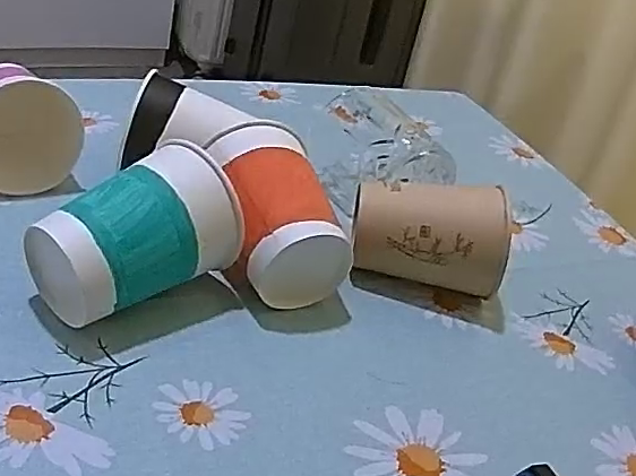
Operator: Where would you grab the black-and-white cup at pixel (172, 107), its right or left side, to pull it out toward the nearest side edge of the image?
Robot: Left
Operator: If the arm is centered on the teal-banded cup at pixel (129, 236) and needs to be centered on the brown kraft cup at pixel (430, 236), does it move right or left in the camera view?
Robot: Right
Operator: Which direction, left or right in the image, do you nudge the orange cup at pixel (284, 224) to move it farther from the brown kraft cup at pixel (430, 236)?
Robot: Left
Operator: Which way would you flick the pink-topped cup at pixel (22, 129), left or right from the camera's view, to shrink its gap to the teal-banded cup at pixel (129, 236)?
Robot: Right
Operator: From the camera's view, which side of the orange cup at pixel (284, 224) faces away from the black-and-white cup at pixel (172, 107), right or left, so a sideways reach there won't hit the black-and-white cup at pixel (172, 107)?
Robot: Right
Operator: Reading the image line by line, starting at the top like a page of text, which of the black-and-white cup at pixel (172, 107) or the teal-banded cup at pixel (129, 236) comes later?
Robot: The teal-banded cup
